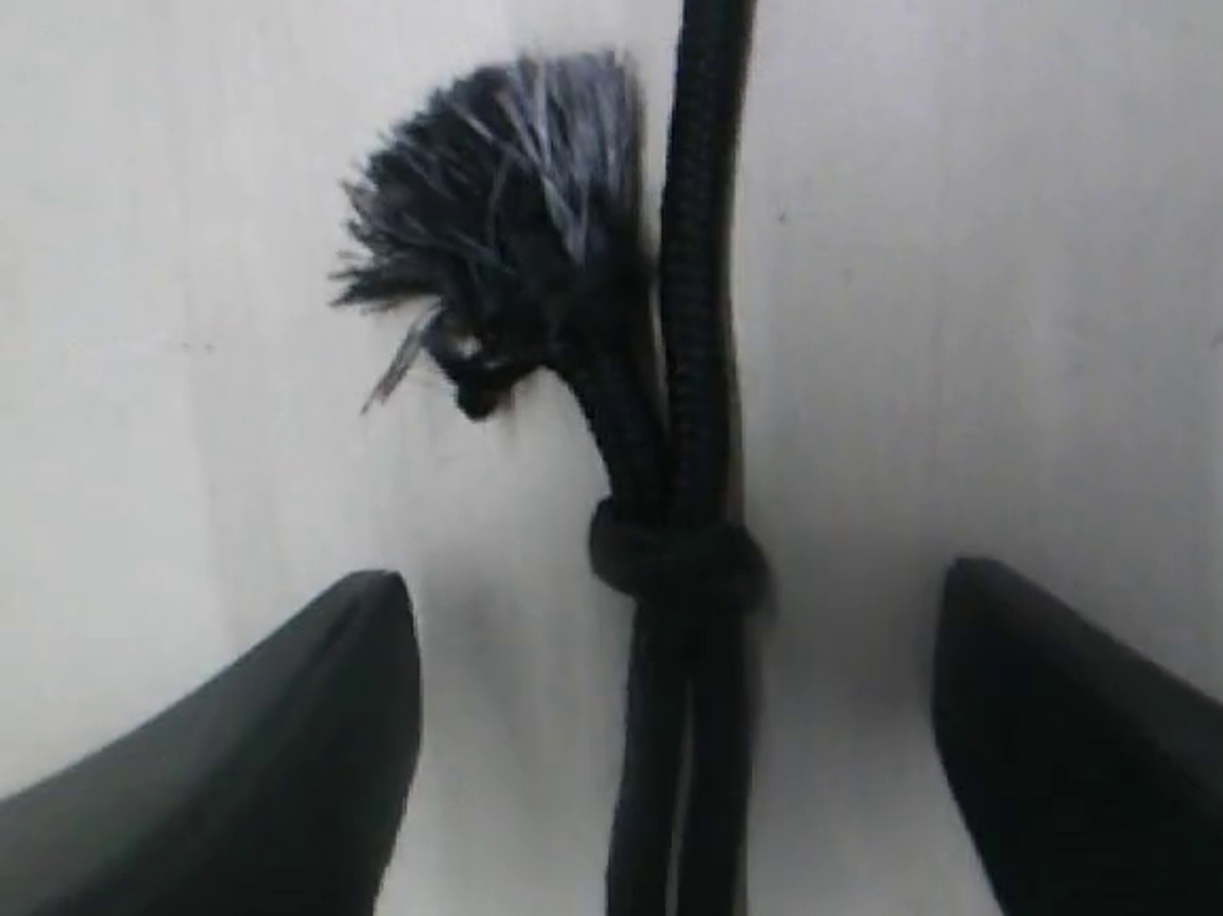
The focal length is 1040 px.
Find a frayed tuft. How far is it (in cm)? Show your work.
Position in the image: (499, 202)
Endpoints: (483, 68), (496, 403)
Size in pixels = √((496 − 483)² + (403 − 68)²) = 335 px
Actual size ≈ 3.9 cm
Depth = focal length × actual size ÷ size in pixels = 1040 × 3.9 ÷ 335 = 12.1 cm
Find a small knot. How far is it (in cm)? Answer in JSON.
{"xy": [675, 554], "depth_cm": 12.1}
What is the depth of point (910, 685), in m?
0.129
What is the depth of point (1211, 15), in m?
0.108
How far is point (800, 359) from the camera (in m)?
0.124
